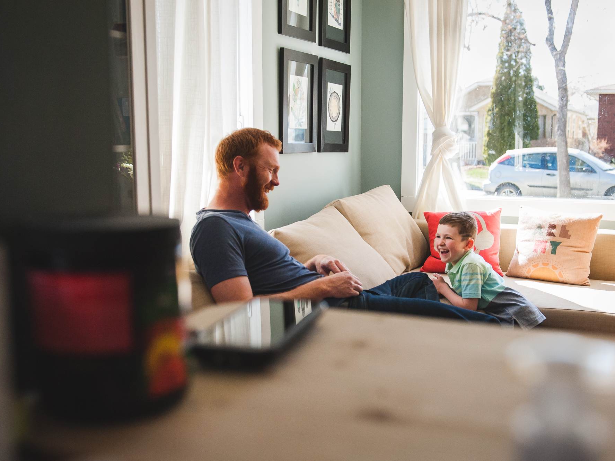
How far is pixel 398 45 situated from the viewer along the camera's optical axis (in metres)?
3.83

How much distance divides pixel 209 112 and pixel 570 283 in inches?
88.1

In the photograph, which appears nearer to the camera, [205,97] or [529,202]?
[205,97]

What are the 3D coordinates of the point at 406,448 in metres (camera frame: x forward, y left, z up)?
(0.39, -0.07, -0.16)

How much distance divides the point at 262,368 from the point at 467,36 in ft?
12.2

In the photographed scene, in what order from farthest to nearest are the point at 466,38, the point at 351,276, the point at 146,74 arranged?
1. the point at 466,38
2. the point at 351,276
3. the point at 146,74

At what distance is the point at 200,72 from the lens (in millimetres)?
1935

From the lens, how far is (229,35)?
7.19ft

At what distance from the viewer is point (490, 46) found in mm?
3633

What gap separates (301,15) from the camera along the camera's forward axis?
2922mm

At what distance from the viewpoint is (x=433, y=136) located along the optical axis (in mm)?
3605

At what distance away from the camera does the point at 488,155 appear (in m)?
3.72

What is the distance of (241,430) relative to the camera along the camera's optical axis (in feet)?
1.35

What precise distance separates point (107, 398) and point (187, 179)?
1587mm

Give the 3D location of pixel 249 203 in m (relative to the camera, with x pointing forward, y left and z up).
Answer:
(1.98, 0.23, 0.10)

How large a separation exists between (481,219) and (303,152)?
47.6 inches

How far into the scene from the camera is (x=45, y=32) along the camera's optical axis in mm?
548

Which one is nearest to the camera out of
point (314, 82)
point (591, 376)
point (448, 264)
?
point (591, 376)

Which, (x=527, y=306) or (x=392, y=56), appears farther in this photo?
(x=392, y=56)

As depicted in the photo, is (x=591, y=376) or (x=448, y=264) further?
(x=448, y=264)

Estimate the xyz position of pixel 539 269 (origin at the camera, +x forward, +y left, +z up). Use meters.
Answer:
(3.00, -1.36, -0.23)

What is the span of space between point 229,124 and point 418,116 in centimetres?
202

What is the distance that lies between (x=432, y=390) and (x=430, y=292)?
65.8 inches
